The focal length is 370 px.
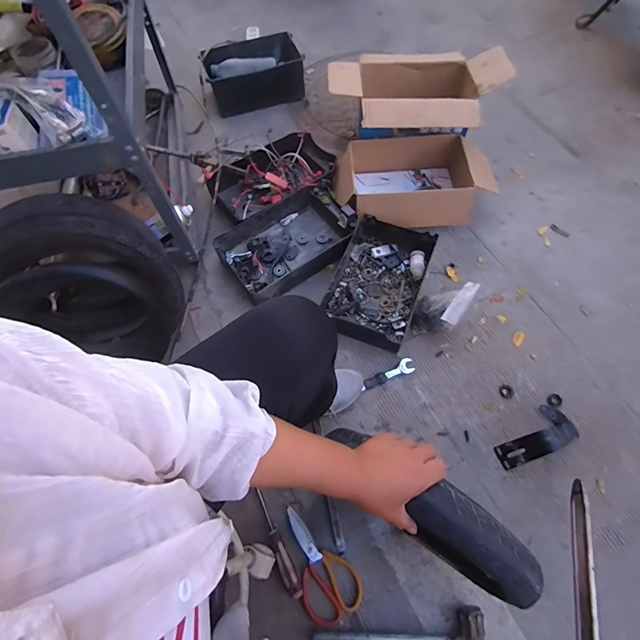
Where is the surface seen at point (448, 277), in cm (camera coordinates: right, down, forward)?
(34.5, -11.4, 99.1)

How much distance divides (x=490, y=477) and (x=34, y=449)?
2.683 ft

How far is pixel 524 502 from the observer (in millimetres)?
746

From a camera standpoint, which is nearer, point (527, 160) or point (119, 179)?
point (119, 179)

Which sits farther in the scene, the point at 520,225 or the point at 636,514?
the point at 520,225

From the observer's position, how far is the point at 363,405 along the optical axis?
2.776ft

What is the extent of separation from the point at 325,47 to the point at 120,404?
5.659 ft

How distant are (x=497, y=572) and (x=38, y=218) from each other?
89.3cm

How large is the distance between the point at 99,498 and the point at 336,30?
194.4 centimetres

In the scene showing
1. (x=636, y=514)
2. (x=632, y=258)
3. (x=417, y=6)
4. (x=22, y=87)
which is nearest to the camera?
(x=22, y=87)

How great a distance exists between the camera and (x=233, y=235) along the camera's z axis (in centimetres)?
101.4

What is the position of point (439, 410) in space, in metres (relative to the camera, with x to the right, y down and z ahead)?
(0.272, 0.205, 0.838)

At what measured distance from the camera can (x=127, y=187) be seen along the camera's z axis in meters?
1.06

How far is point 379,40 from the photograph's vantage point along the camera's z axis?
1587 millimetres

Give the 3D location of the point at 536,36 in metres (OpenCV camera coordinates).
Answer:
(0.926, -1.210, 1.577)

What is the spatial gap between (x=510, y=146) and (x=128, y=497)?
1.41m

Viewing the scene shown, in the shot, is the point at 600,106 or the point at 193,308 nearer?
the point at 193,308

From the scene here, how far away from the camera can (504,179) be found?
1153 mm

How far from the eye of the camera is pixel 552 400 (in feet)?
2.73

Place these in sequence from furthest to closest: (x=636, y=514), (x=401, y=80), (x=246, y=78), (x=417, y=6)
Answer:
1. (x=417, y=6)
2. (x=246, y=78)
3. (x=401, y=80)
4. (x=636, y=514)

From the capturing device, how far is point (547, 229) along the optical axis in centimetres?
106.3

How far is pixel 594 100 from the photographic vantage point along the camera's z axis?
133.9 cm

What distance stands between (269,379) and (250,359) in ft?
0.10
